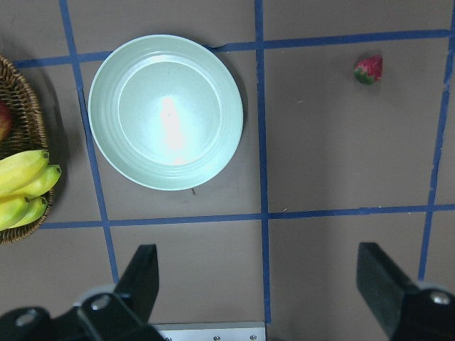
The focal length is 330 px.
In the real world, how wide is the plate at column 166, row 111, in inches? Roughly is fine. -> 8
